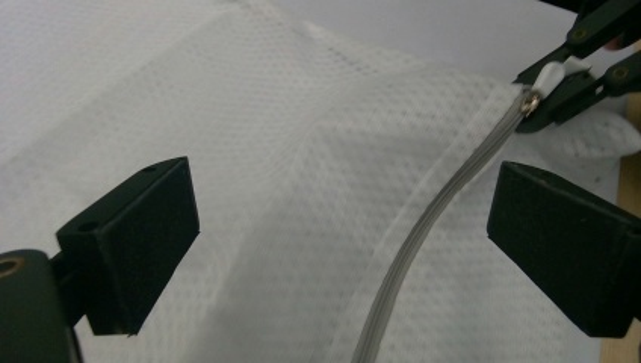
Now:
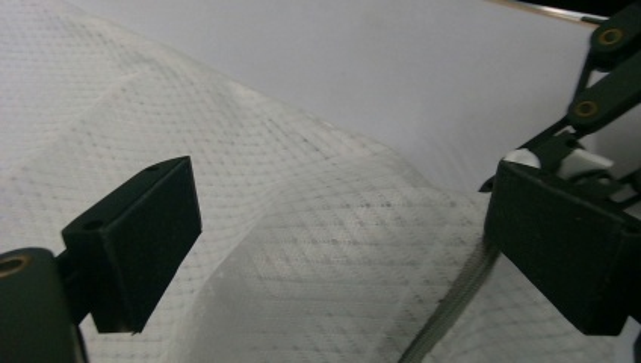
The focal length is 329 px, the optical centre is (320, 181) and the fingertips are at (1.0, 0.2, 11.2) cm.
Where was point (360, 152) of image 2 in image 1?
[403, 66]
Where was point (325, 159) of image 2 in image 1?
[374, 75]
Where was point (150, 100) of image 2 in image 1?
[234, 34]
